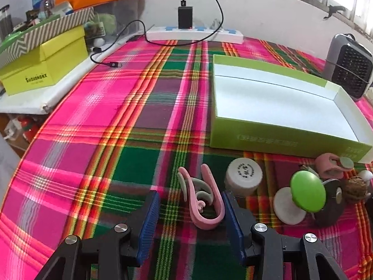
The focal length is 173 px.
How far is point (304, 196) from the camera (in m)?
0.094
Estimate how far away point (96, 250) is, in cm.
6.1
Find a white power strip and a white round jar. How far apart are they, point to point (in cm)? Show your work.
White power strip: pixel (196, 34), depth ≈ 36.4 cm
White round jar: pixel (244, 177), depth ≈ 11.8 cm
Gap across the image ≈ 31.3 cm
Depth gap = 36.4 - 11.8 = 24.6 cm
Distance = √(gap across the image² + depth gap²) = √(31.3² + 24.6²) = 39.8 cm
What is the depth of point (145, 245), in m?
0.074
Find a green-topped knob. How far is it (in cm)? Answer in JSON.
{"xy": [308, 191], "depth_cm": 9.7}
